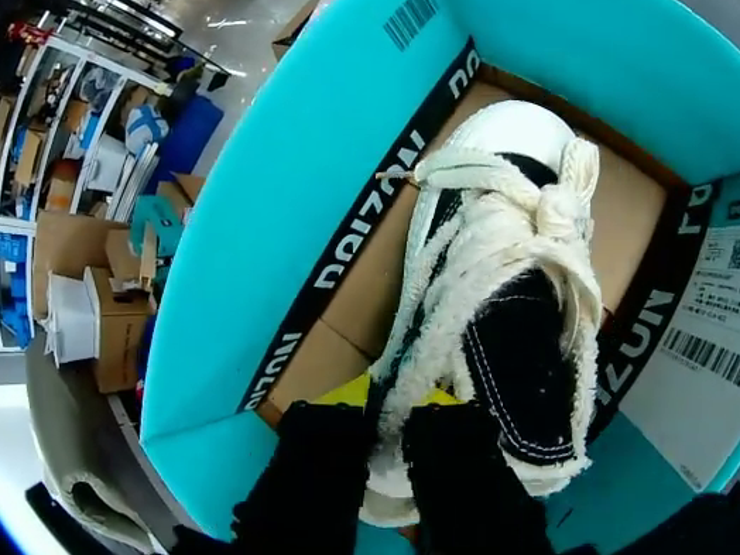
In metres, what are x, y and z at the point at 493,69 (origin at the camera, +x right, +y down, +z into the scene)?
(0.087, -0.150, 0.163)

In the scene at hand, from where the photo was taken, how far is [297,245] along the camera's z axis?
151 mm

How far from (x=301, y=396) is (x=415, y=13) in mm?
267

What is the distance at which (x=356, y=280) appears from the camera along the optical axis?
0.21 meters

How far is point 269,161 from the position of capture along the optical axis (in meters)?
0.11

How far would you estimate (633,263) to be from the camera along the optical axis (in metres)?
0.15

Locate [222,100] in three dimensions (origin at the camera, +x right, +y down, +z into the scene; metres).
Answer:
(-0.991, -1.138, 1.534)

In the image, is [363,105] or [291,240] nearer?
[363,105]

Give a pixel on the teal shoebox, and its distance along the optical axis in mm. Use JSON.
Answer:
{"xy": [287, 177], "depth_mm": 122}

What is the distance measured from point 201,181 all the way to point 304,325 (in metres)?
1.51

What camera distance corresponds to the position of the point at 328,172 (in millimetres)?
137

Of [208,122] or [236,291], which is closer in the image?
[236,291]

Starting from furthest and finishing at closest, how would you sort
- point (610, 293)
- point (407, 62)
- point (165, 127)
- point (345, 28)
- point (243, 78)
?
point (243, 78) > point (165, 127) > point (610, 293) > point (407, 62) > point (345, 28)

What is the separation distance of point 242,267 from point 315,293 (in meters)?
0.07

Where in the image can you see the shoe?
(516, 291)

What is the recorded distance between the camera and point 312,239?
0.16m

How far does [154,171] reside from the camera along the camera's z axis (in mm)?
1351

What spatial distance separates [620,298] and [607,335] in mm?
27

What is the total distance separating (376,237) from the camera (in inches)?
8.06
